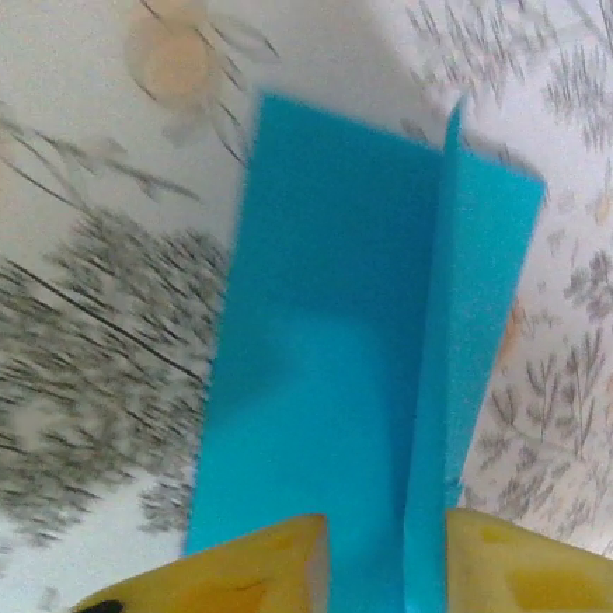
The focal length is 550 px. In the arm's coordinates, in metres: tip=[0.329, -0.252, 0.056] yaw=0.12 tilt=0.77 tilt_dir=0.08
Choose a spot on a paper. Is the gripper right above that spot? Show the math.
Paper: pixel (361, 333)
Spot straight below the gripper: (260, 437)
Gap right in the picture: about 0.028 m
Gap up in the picture: about 0.016 m
Picture right, in the arm's axes = (cos(yaw), sin(yaw)) = (cos(0.12), sin(0.12)) = (0.993, 0.120)
Picture up, in the arm's axes = (-sin(yaw), cos(yaw)) = (-0.120, 0.993)
Move = gap right * picture right + gap up * picture up = 0.028 * (0.993, 0.120) + 0.016 * (-0.120, 0.993) = (0.026, 0.019) m
Target = tip + move = (0.329, -0.252) + (0.026, 0.019) = (0.355, -0.233) m
Distance to move = sqrt(0.026^2 + 0.019^2) = 0.032 m
Lined up (within 0.02 m)? 0.032 >= 0.02, so no
